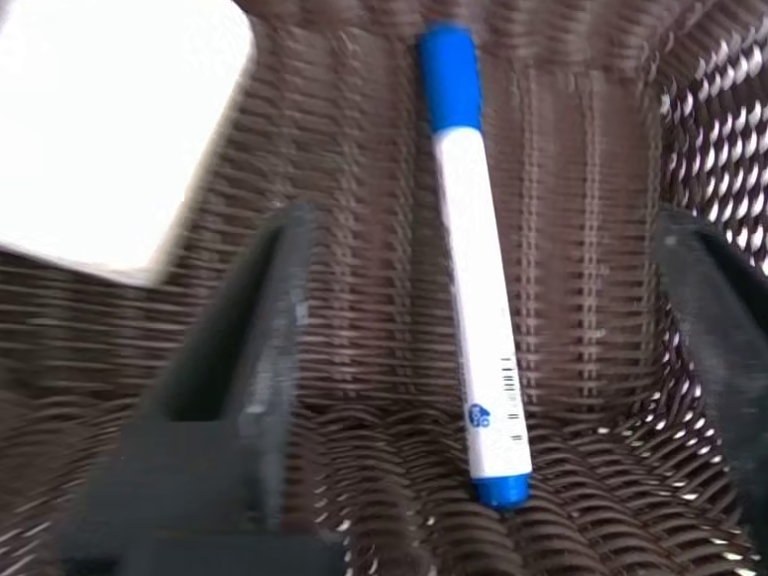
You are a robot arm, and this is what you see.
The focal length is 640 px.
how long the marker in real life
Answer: 15.9 cm
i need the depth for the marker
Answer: 19.4 cm
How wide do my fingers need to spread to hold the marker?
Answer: 1.6 cm
